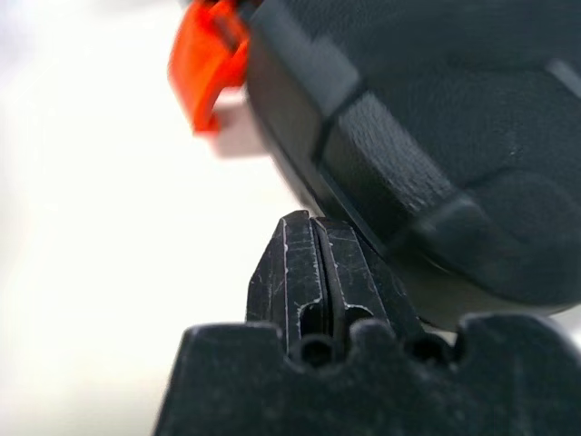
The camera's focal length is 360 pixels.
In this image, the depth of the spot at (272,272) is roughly 0.070 m.
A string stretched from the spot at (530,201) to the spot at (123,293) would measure 0.120 m.
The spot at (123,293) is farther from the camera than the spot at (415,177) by 0.047 m.
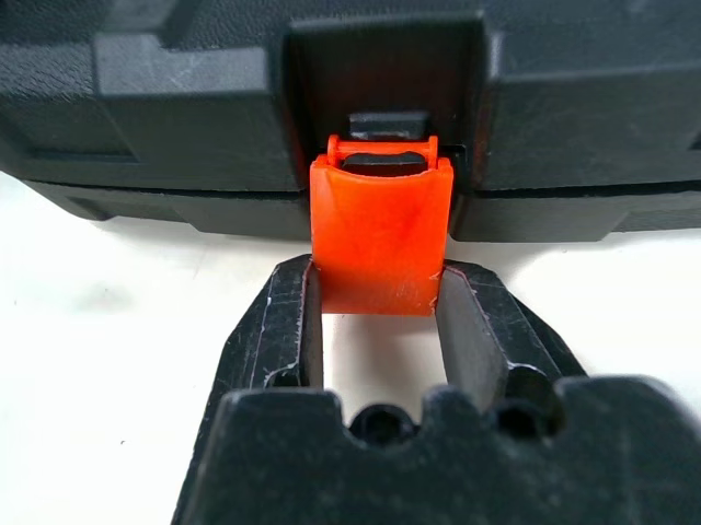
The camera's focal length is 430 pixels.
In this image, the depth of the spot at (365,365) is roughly 0.116 m.
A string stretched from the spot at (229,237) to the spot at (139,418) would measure 0.060 m.
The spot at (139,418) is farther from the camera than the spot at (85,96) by 0.045 m.
